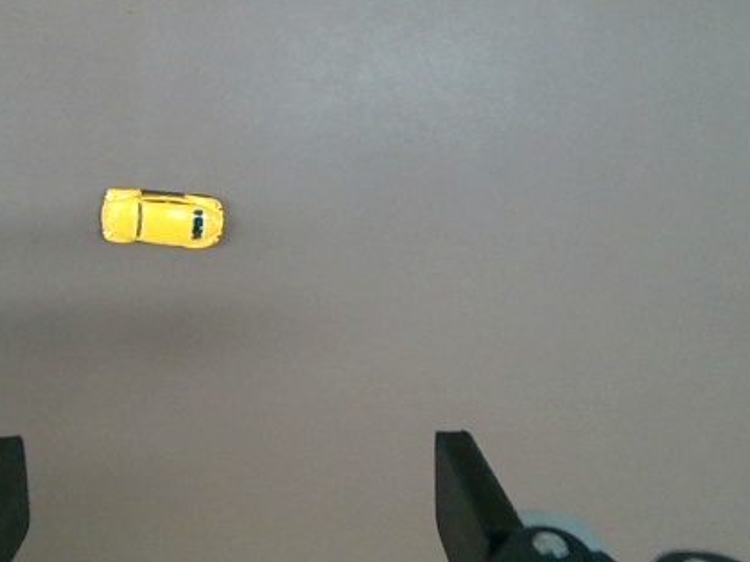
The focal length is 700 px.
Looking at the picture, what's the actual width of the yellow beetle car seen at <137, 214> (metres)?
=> 0.045 meters.
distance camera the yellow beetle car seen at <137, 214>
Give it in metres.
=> 0.588 meters.
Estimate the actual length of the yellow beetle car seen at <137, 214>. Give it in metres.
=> 0.104 meters.
